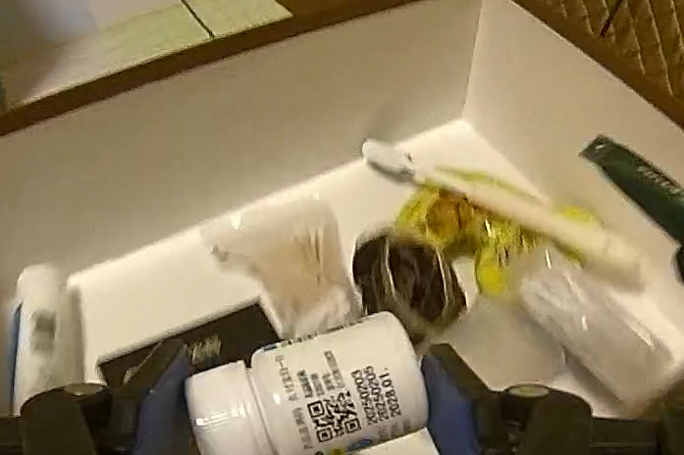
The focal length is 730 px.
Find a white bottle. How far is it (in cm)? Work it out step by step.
Location: (323, 397)
Opposite edges: (195, 434), (418, 368)
Size in pixels = √((418 − 195)² + (434 − 368)²) = 233 px
Real size ≈ 4.5 cm
Depth = focal length × real size ÷ size in pixels = 730 × 4.5 ÷ 233 = 14.1 cm
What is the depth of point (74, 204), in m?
0.35
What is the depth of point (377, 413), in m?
0.14
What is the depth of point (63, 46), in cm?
54.0
